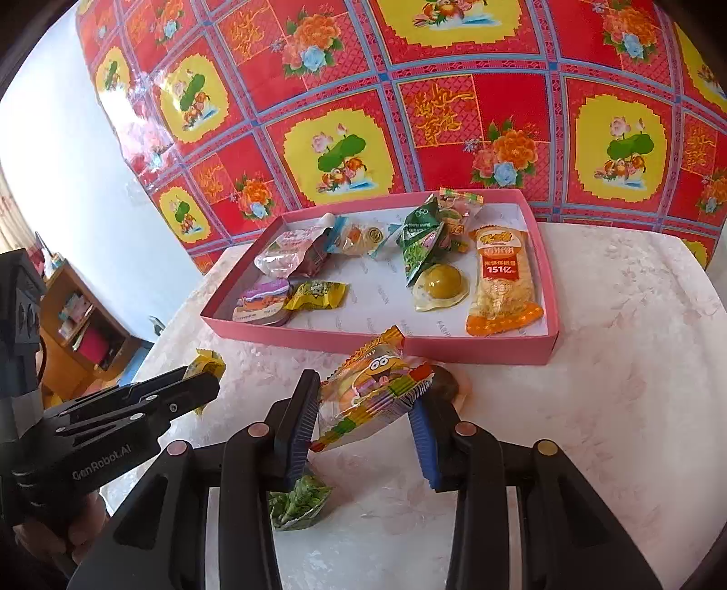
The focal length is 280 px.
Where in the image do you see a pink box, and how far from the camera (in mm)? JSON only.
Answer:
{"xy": [455, 352], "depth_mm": 150}

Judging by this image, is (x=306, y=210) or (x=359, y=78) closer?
(x=359, y=78)

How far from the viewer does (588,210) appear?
20.2cm

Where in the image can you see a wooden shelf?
[77, 327]

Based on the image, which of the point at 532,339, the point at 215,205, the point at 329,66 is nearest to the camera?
the point at 532,339

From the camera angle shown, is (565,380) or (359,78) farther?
(359,78)

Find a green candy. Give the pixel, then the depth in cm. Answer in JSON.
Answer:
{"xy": [298, 502], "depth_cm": 10.1}

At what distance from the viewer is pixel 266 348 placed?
217 mm

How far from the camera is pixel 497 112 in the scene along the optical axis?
0.175 metres

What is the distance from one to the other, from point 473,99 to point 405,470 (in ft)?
0.889

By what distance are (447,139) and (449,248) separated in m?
0.105

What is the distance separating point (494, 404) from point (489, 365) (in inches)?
0.99

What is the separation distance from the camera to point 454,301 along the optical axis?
18.9 centimetres

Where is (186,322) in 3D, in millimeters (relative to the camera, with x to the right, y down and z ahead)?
(-211, 22, 282)

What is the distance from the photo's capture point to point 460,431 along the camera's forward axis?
0.244 ft

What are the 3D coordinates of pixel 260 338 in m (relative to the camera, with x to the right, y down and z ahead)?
(-0.084, 0.027, 0.213)

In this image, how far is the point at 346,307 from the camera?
22.1cm

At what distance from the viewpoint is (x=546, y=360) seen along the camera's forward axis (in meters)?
0.134

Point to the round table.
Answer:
(614, 409)

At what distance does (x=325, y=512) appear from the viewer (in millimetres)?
119

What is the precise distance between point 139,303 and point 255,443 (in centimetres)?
112.3

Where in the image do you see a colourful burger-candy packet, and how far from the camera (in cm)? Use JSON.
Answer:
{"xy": [373, 390], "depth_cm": 9.6}
